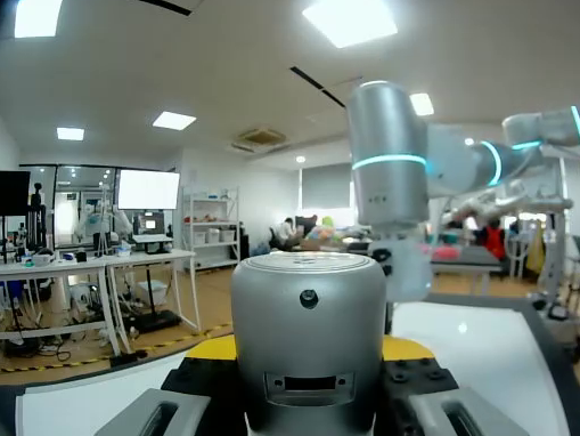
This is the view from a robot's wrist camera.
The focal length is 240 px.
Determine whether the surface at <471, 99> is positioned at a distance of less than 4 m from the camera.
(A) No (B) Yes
(B) Yes
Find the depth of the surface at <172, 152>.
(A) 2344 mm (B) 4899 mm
(B) 4899 mm
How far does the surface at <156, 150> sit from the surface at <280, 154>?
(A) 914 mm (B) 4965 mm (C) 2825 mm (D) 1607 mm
(C) 2825 mm
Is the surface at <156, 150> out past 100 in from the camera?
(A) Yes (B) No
(A) Yes
